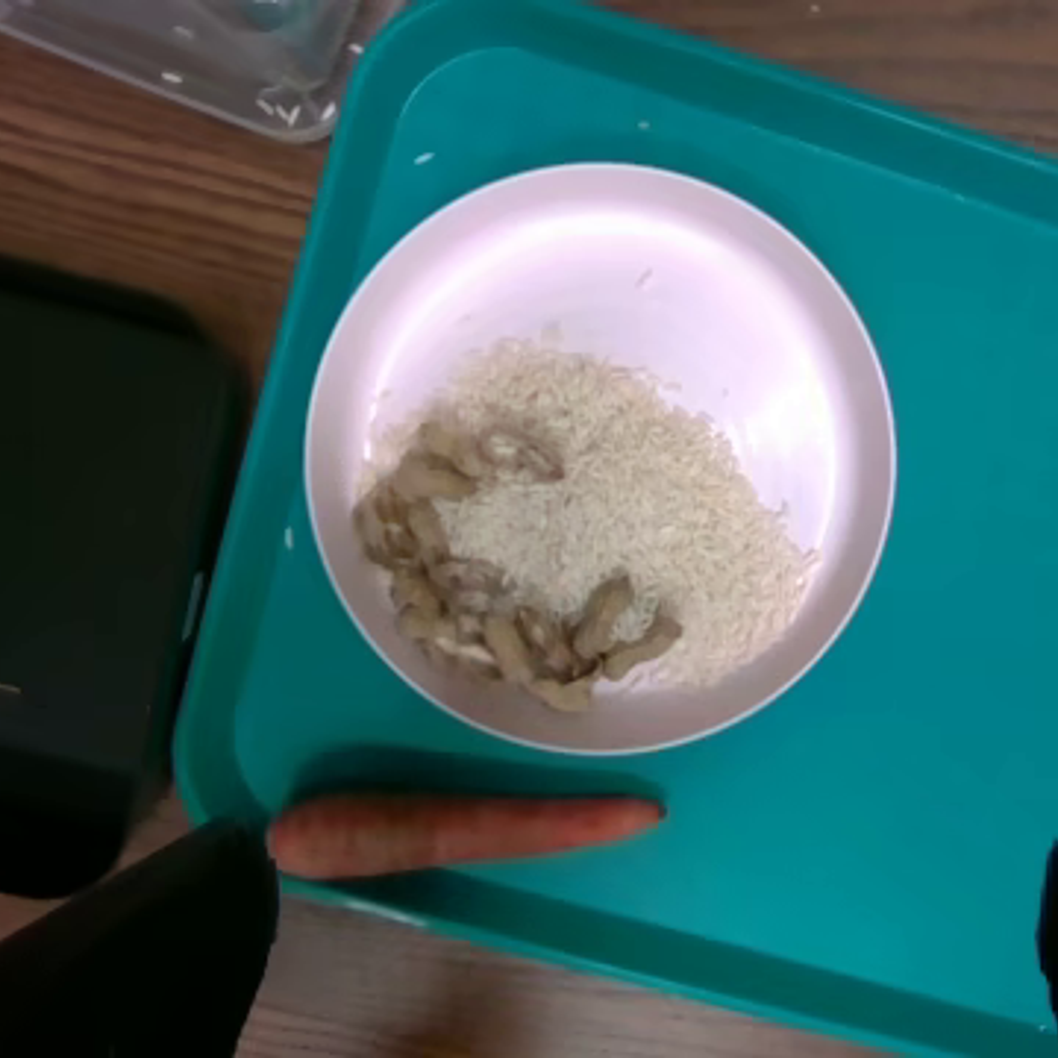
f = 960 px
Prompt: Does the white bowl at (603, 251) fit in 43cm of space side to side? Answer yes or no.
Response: Yes

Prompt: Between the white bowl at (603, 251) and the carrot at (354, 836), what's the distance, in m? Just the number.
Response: 0.202

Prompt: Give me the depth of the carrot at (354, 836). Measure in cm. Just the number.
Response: 29.9

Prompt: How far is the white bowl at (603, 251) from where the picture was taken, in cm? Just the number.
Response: 30.8

